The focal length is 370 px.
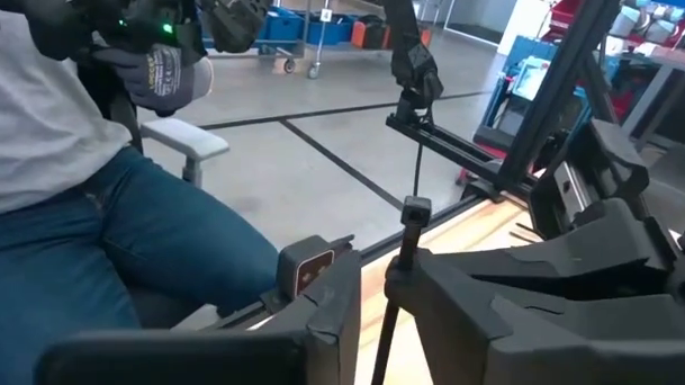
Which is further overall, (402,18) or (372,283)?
(402,18)

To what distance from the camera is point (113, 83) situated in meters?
0.717

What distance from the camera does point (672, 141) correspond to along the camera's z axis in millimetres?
2737

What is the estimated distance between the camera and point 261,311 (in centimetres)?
32.9

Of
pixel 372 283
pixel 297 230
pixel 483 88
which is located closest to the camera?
pixel 372 283

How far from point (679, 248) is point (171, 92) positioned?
0.563 m

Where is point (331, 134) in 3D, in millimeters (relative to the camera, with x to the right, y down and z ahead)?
(-73, -386, 2443)

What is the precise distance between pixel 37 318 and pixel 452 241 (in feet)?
1.770

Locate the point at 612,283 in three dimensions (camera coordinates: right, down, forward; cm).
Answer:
(8.7, 2.9, 11.3)

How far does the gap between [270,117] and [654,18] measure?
2.741 m

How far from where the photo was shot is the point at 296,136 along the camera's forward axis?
233.4cm

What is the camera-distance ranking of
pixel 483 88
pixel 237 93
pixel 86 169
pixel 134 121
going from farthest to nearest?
pixel 483 88, pixel 237 93, pixel 134 121, pixel 86 169

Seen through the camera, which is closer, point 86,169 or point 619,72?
point 86,169

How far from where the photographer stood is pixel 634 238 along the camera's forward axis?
0.371ft

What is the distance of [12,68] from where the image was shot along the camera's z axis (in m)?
0.551

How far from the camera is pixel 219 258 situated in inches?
24.67

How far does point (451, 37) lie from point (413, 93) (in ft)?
17.028

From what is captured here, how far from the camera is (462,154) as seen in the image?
673 mm

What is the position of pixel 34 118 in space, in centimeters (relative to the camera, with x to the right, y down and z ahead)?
(-47.0, -11.2, 56.2)

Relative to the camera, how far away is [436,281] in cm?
8.1

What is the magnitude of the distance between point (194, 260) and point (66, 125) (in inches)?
12.23

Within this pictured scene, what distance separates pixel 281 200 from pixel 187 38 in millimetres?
1295

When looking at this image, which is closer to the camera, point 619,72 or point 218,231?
point 218,231
